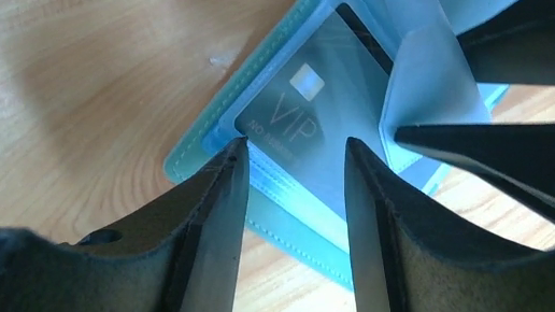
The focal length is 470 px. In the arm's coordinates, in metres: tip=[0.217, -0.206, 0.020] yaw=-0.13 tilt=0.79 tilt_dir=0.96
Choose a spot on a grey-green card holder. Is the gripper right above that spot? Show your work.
Grey-green card holder: at (235, 112)
Spot straight below the gripper: (284, 140)
Error right in the image ~ -0.017 m
Error up in the image ~ 0.011 m
Image right, in the arm's axes = (cos(yaw), sin(yaw)) = (cos(-0.13), sin(-0.13)) = (0.992, -0.130)
Image up, in the arm's axes = (-sin(yaw), cos(yaw)) = (0.130, 0.992)
Move = error right * image right + error up * image up = -0.017 * (0.992, -0.130) + 0.011 * (0.130, 0.992) = (-0.015, 0.013) m
New position = tip + move = (0.217, -0.206) + (-0.015, 0.013) = (0.202, -0.193) m
Length of the move = sqrt((-0.015)**2 + 0.013**2) = 0.01985 m
Lined up (within 0.02 m)? 0.01985 < 0.02, so yes
